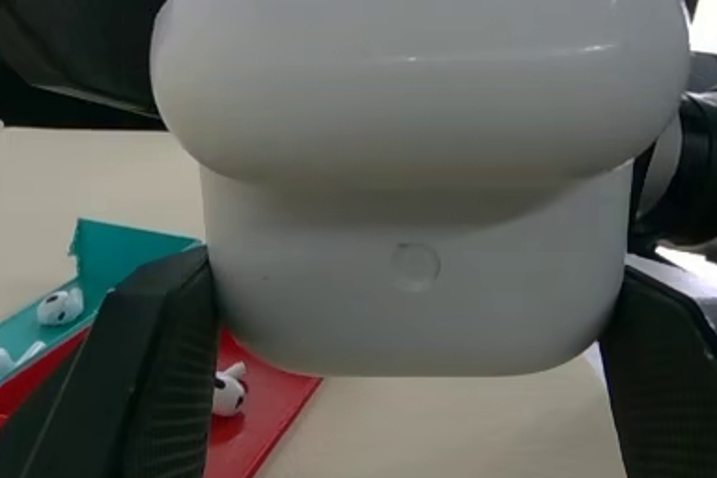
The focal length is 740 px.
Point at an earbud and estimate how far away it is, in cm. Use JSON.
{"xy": [58, 307], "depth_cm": 36.4}
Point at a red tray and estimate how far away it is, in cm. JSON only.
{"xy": [245, 437], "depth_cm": 28.0}
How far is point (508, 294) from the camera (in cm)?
8.4
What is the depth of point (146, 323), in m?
0.074
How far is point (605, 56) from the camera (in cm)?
6.8
